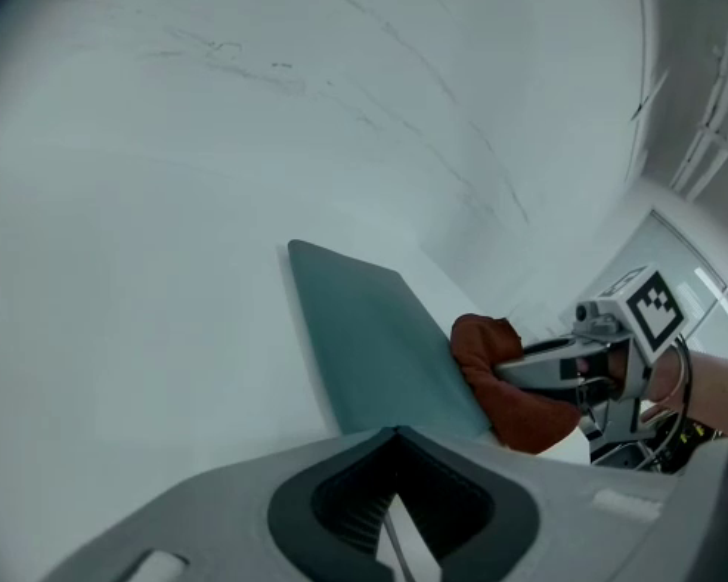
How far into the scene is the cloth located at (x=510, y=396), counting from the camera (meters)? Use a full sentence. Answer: From where the picture was taken, the cloth located at (x=510, y=396) is about 0.149m away.
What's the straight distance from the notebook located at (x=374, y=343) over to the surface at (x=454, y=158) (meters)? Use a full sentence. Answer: As the crow flies, the notebook located at (x=374, y=343) to the surface at (x=454, y=158) is 0.479m.
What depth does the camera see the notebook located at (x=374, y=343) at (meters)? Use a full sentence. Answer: The range from the camera to the notebook located at (x=374, y=343) is 0.162m.
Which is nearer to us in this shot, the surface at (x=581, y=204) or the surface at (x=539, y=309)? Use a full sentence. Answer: Between the surface at (x=581, y=204) and the surface at (x=539, y=309), the lens is nearest to the surface at (x=581, y=204).
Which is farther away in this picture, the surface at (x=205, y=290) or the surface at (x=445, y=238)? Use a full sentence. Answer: In this photo, of the surface at (x=205, y=290) and the surface at (x=445, y=238), the more distant one is the surface at (x=445, y=238).
